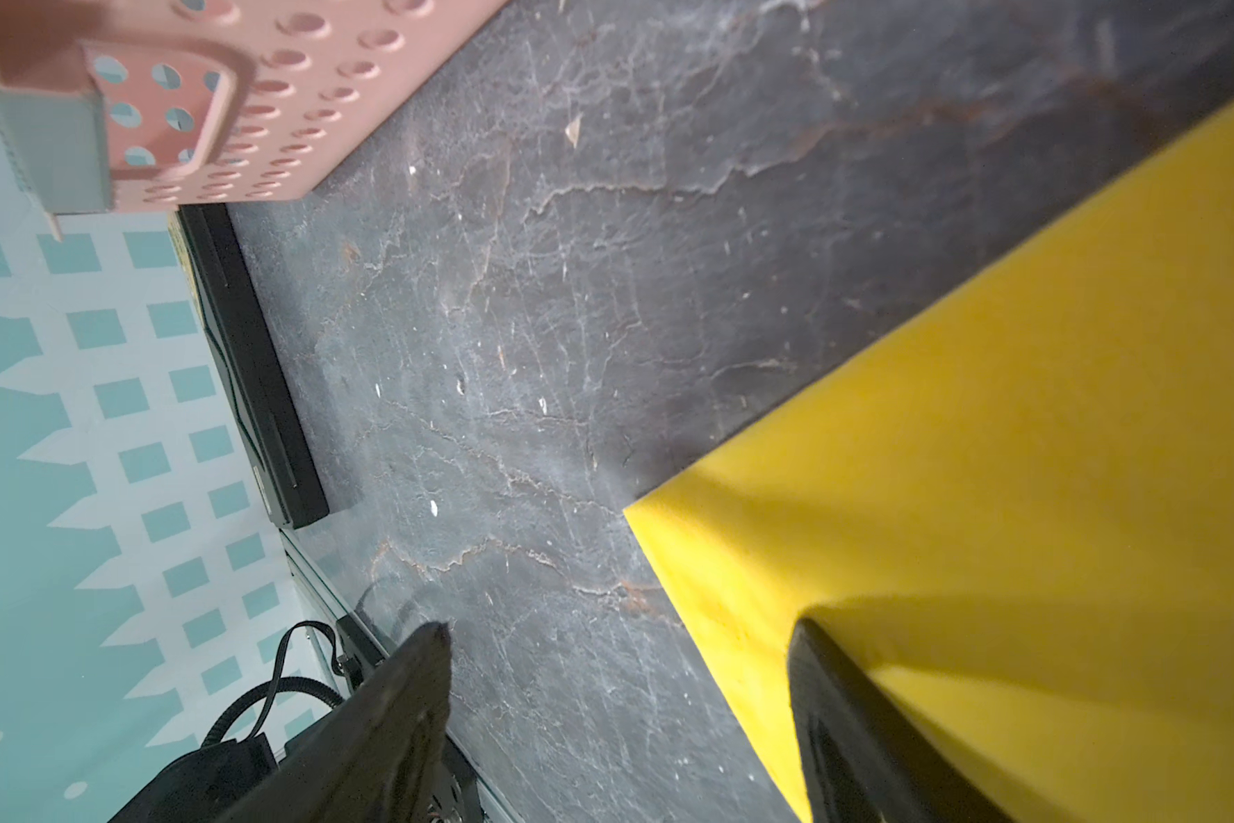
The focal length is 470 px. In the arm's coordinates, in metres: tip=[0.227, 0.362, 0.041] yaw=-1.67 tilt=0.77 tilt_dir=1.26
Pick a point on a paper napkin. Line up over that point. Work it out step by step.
Paper napkin: at (1011, 459)
Where the gripper would land: (687, 586)
Error right in the image ≈ 0.051 m
Error up in the image ≈ 0.049 m
Image right, in the arm's axes = (cos(yaw), sin(yaw)) = (cos(-1.67), sin(-1.67)) = (-0.099, -0.995)
Image up, in the arm's axes = (-sin(yaw), cos(yaw)) = (0.995, -0.099)
Move = error right × image right + error up × image up = 0.051 × (-0.099, -0.995) + 0.049 × (0.995, -0.099) = (0.044, -0.056) m
New position = tip + move = (0.227, 0.362) + (0.044, -0.056) = (0.271, 0.306) m
Length of the move = √(0.044² + (-0.056)²) = 0.071 m
Lined up before moving (within 0.02 m)? 0.071 ≥ 0.02, so no
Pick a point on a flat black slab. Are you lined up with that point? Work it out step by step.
Flat black slab: at (253, 365)
Where the gripper would land: (687, 586)
Error right in the image ≈ -0.358 m
Error up in the image ≈ -0.014 m (measured in the arm's xy plane; from this camera angle, the point appears above the landing spot)
Image right, in the arm's axes = (cos(yaw), sin(yaw)) = (cos(-1.67), sin(-1.67)) = (-0.099, -0.995)
Image up, in the arm's axes = (-sin(yaw), cos(yaw)) = (0.995, -0.099)
Move = error right × image right + error up × image up = -0.358 × (-0.099, -0.995) + (-0.014) × (0.995, -0.099) = (0.022, 0.358) m
New position = tip + move = (0.227, 0.362) + (0.022, 0.358) = (0.249, 0.720) m
Length of the move = √(0.022² + 0.358²) = 0.359 m
Lined up (within 0.02 m)? 0.359 ≥ 0.02, so no
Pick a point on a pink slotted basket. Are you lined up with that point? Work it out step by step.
Pink slotted basket: at (253, 98)
Where the gripper would land: (687, 586)
Error right in the image ≈ -0.104 m
Error up in the image ≈ 0.105 m
Image right, in the arm's axes = (cos(yaw), sin(yaw)) = (cos(-1.67), sin(-1.67)) = (-0.099, -0.995)
Image up, in the arm's axes = (-sin(yaw), cos(yaw)) = (0.995, -0.099)
Move = error right × image right + error up × image up = -0.104 × (-0.099, -0.995) + 0.105 × (0.995, -0.099) = (0.115, 0.093) m
New position = tip + move = (0.227, 0.362) + (0.115, 0.093) = (0.342, 0.455) m
Length of the move = √(0.115² + 0.093²) = 0.148 m
Lined up (within 0.02 m)? 0.148 ≥ 0.02, so no
